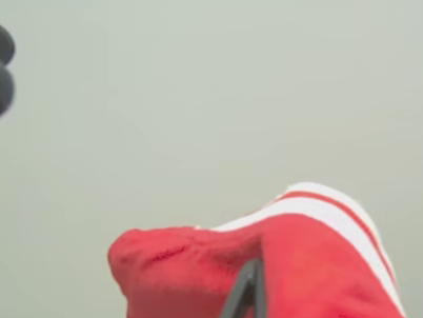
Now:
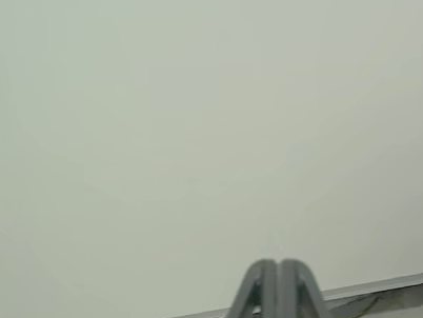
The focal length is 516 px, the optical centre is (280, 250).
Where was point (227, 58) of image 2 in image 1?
[322, 118]
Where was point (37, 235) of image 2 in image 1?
[78, 239]
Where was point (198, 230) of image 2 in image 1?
hidden
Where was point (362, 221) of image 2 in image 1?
[414, 316]
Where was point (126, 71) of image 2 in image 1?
[215, 104]
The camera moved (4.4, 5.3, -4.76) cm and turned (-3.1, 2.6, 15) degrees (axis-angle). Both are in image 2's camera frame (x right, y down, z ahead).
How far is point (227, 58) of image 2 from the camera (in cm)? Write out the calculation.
Same point in image 1: (322, 118)
Lens distortion: small
Corrected for the turn = (322, 118) rotated by (3.1, -2.6, -15) degrees = (259, 85)
Disparity in x = 259 - 227 = 32 px
Pixels from centre = 259 - 280 = -21 px
Depth = (focal length · move right - pixels from centre · move ahead) / disparity = (516 · 4.4 - (-21) · (-4.76)) / 32 = (2270.4 - 99.96) / 32 = 2170.44 / 32 = 67.8 cm
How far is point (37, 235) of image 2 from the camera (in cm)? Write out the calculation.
Same point in image 1: (78, 239)
Lens distortion: small
Corrected for the turn = (78, 239) rotated by (3.1, -2.6, -15) degrees = (51, 268)
Disparity in y = 268 - 235 = 33 px
Pixels from centre = 268 - 250 = 18 px
Depth = (focal length · move down - pixels from centre · move ahead) / disparity = (516 · 5.3 - 18 · (-4.76)) / 33 = (2734.8 - (-85.68)) / 33 = 2820.48 / 33 = 85.5 cm
